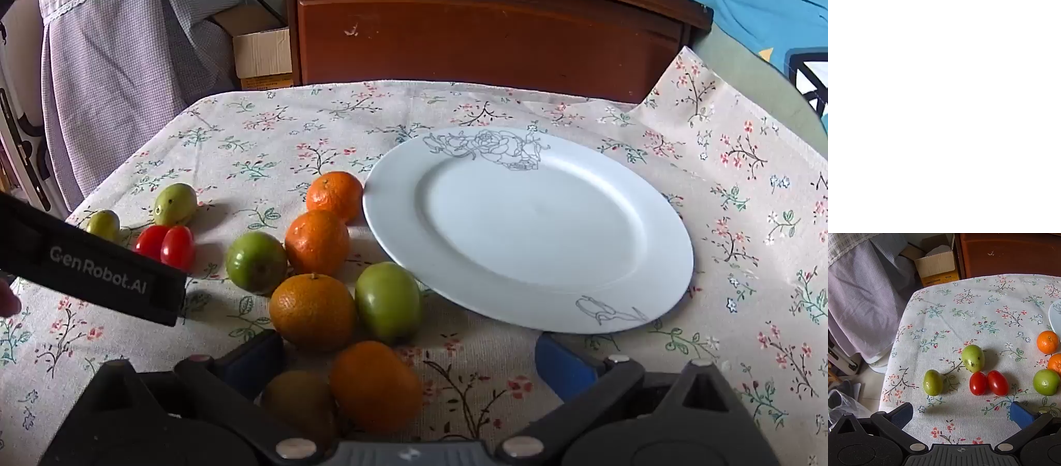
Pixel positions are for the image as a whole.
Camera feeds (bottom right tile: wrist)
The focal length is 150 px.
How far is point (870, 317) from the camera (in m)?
0.407
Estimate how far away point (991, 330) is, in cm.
22.2
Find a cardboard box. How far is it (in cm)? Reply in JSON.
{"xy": [935, 267], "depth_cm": 38.9}
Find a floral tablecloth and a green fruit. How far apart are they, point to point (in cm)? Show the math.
Floral tablecloth: at (981, 313), depth ≈ 24.8 cm
Green fruit: at (973, 358), depth ≈ 16.9 cm
Offset across the image ≈ 8.7 cm
Depth offset = 24.8 - 16.9 = 7.9 cm
Straight-line distance = sqrt(offset across the image^2 + depth offset^2) = sqrt(8.7^2 + 7.9^2) = 11.8 cm
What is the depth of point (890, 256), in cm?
30.6
